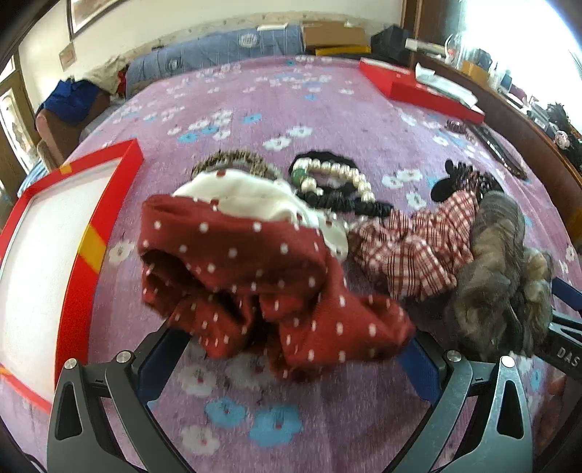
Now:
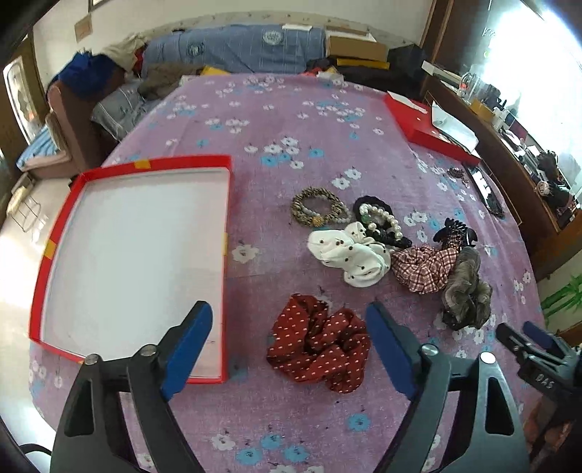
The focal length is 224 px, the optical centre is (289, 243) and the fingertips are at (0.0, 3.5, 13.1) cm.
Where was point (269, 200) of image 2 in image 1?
[169, 180]
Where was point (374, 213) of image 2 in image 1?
[325, 172]
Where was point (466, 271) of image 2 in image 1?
[498, 249]
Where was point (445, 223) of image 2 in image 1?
[447, 171]
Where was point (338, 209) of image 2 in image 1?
[258, 171]
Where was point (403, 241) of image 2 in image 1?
[374, 206]
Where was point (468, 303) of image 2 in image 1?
[505, 318]
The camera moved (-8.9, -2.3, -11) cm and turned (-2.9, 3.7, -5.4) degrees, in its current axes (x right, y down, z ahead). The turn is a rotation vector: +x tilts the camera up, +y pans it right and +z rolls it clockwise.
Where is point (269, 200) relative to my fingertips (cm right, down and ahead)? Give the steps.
Match in image 1: (169, 180)
Lens distortion: too large to triangulate
Depth by eye: about 27.8 cm
Right of the camera = (x - centre x) * depth / focal length = (269 - 289) * 27.8 / 224 = -2.5 cm
Down from the camera = (y - centre y) * depth / focal length = (200 - 243) * 27.8 / 224 = -5.3 cm
Offset = (right, down, depth) - fingertips = (-2.5, -5.3, 27.8) - (0.0, 3.5, 13.1) = (-2.5, -8.8, 14.7) cm
If I closed now, would that point be between the fingertips? no
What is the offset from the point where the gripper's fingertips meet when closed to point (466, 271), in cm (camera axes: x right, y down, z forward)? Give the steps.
Match in image 1: (498, 249)
Lens distortion: too large to triangulate
Depth by eye: about 18.8 cm
Right of the camera: about 19.5 cm
Down from the camera: about 3.1 cm
Offset = (right, down, depth) - fingertips = (19.5, 3.1, 18.8) - (0.0, 3.5, 13.1) = (19.5, -0.4, 5.7) cm
If I closed now, would that point be between the fingertips? no
